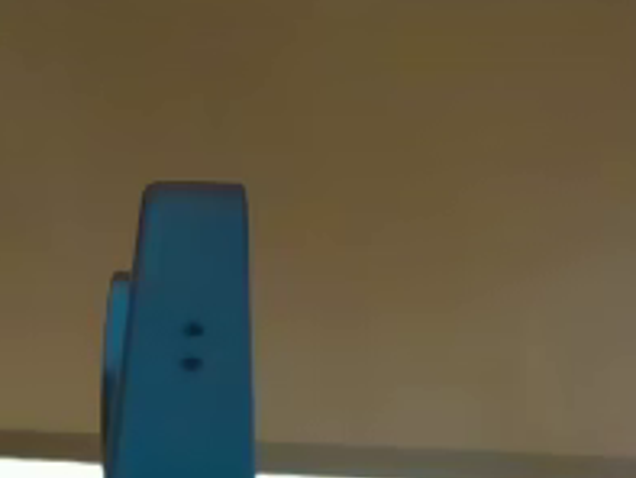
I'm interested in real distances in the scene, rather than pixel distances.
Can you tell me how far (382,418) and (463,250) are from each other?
0.184 m

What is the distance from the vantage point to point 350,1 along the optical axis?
2.724ft

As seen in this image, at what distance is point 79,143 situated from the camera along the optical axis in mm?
877

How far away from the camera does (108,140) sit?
875 mm

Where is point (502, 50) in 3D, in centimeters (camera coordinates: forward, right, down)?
(84.8, 14.1, -14.8)

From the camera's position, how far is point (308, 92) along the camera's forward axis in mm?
858

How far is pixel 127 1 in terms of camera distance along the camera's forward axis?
82.9 centimetres

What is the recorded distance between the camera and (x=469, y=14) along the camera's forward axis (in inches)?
32.91

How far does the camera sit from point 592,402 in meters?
0.985

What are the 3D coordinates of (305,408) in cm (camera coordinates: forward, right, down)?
(98.3, -1.5, 15.9)

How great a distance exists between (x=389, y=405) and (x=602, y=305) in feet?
0.682

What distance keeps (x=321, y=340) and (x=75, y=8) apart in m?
0.361

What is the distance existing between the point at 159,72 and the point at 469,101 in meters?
0.251

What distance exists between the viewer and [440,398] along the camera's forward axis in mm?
981

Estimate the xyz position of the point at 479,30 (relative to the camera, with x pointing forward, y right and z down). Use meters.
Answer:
(0.841, 0.122, -0.162)

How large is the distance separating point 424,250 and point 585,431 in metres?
0.243

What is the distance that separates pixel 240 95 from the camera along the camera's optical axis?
85.9 cm

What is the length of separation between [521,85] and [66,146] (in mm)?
376
